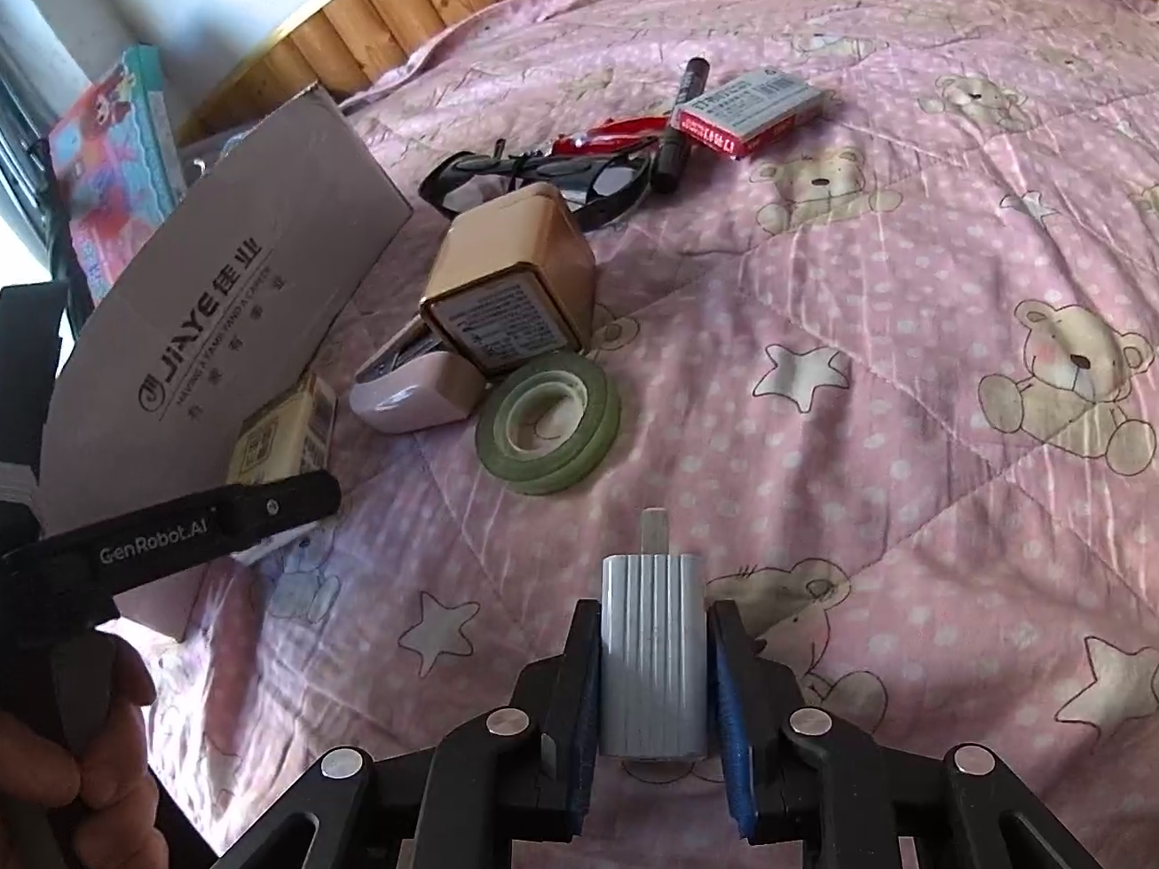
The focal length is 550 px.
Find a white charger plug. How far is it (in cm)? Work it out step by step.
Location: (651, 654)
Edges: (602, 636), (707, 635)
Size in pixels = √((707 − 602)² + (636 − 635)²) = 105 px
Actual size ≈ 2.0 cm
Distance = focal length × actual size / size in pixels = 550 × 2.0 / 105 = 10.5 cm
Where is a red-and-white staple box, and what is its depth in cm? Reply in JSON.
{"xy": [747, 108], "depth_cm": 20.6}
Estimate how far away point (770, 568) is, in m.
0.131
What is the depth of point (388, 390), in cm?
18.7
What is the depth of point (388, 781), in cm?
6.6
